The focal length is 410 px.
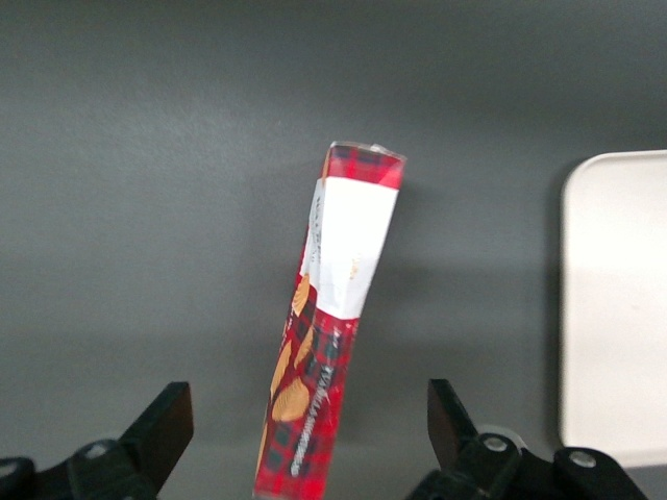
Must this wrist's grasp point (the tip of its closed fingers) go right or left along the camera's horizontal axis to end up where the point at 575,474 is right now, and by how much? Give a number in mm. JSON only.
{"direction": "right", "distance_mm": 66}

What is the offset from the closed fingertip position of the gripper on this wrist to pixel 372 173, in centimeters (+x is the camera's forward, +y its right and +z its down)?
(5.2, 3.1, -9.6)

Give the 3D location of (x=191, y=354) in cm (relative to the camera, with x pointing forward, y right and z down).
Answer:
(32.6, -11.7, 8.0)

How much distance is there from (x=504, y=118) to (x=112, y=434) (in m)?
0.41

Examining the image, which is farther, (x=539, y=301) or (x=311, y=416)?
(x=539, y=301)

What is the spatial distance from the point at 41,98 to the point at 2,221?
97mm

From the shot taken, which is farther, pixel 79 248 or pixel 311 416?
pixel 79 248

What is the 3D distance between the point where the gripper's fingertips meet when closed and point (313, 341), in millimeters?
69

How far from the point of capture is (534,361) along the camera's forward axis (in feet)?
1.13

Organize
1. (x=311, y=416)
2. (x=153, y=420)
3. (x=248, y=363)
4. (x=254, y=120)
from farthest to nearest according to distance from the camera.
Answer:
(x=248, y=363)
(x=254, y=120)
(x=311, y=416)
(x=153, y=420)

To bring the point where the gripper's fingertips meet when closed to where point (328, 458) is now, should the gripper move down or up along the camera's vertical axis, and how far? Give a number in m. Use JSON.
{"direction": "down", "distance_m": 0.067}

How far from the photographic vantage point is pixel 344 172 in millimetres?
215

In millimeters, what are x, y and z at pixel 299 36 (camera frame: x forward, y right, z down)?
(303, -28, -165)

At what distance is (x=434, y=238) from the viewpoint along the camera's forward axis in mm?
326

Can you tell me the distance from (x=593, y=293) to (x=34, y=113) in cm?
46.2

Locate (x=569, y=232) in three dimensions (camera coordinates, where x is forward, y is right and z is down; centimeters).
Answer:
(33.0, 19.2, -1.9)

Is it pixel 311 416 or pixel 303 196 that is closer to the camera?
pixel 311 416

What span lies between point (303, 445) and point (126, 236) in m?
0.21

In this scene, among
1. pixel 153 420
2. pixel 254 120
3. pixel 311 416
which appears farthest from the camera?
pixel 254 120

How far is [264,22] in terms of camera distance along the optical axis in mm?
300

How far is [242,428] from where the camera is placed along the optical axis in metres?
0.34

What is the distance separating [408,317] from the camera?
1.092 feet

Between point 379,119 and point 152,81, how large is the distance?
0.17 metres

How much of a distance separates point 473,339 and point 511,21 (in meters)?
0.25

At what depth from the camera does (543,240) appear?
1.088 ft

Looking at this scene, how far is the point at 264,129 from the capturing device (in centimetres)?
30.9

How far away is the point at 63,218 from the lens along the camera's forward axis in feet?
1.01
